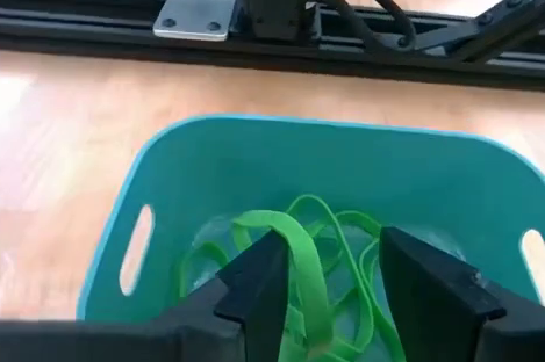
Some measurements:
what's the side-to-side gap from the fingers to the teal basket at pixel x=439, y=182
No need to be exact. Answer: 5 centimetres right
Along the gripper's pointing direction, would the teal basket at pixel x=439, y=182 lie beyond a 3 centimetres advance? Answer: yes
